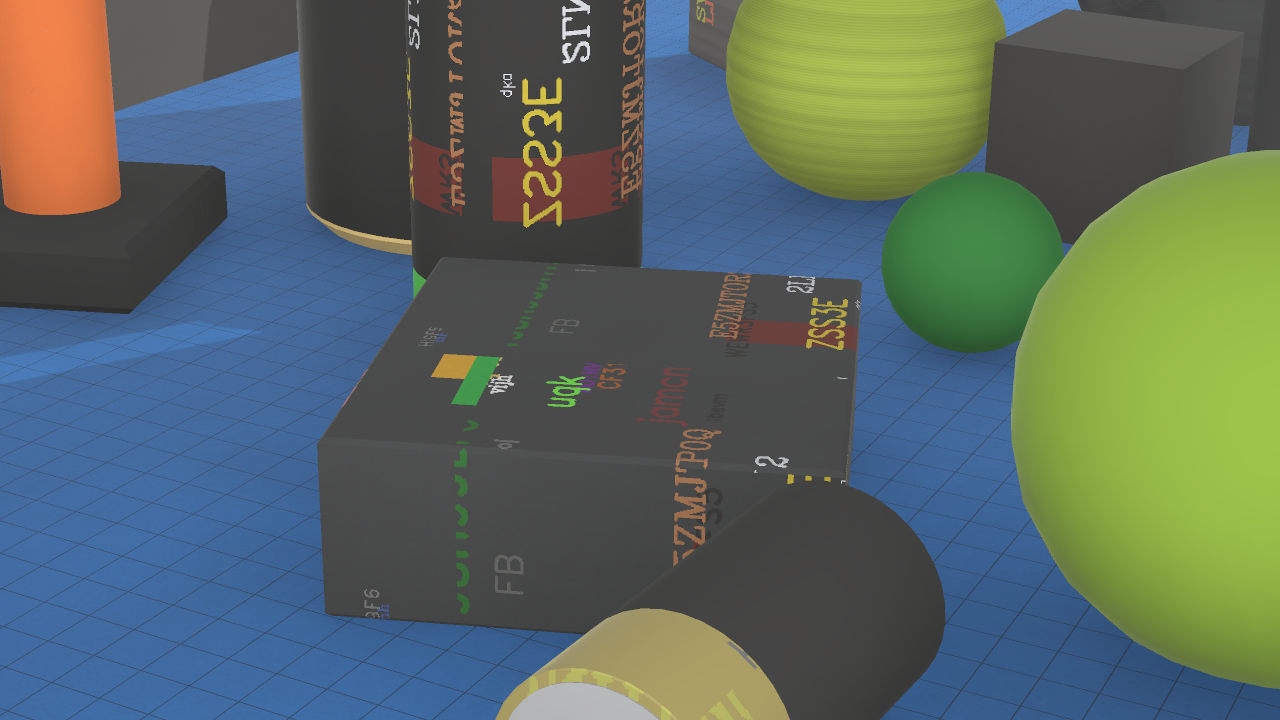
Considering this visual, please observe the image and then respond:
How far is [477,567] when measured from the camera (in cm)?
30.8

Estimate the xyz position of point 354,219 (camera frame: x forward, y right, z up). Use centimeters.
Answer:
(47.0, -6.5, 3.2)

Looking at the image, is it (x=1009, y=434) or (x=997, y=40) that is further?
(x=997, y=40)

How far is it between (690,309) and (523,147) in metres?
0.056

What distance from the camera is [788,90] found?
485 millimetres

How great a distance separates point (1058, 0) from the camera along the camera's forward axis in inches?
29.13

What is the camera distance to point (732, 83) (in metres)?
0.503

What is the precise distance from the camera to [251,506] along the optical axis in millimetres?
350

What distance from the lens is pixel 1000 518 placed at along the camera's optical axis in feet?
1.147

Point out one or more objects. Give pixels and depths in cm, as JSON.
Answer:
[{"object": "block", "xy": [1107, 108], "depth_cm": 47.0}, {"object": "box", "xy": [574, 435], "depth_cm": 30.6}]

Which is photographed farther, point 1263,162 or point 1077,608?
point 1077,608

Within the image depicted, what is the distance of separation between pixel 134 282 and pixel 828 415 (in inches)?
7.03

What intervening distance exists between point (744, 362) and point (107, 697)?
0.111 meters

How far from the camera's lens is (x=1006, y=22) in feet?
2.314

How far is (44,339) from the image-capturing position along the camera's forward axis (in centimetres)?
42.0

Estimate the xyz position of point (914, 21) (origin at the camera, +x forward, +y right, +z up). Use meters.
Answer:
(0.477, 0.063, 0.078)

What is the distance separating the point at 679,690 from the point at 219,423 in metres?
0.169
